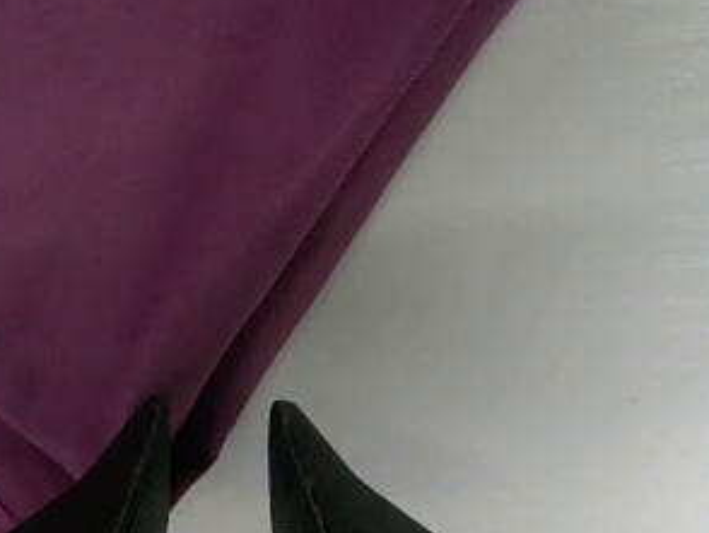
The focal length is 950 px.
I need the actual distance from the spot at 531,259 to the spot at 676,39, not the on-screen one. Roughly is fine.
4cm
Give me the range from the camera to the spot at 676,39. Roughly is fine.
13cm
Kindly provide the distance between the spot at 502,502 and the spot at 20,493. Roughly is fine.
9cm
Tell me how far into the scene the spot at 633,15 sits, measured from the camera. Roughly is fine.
13cm
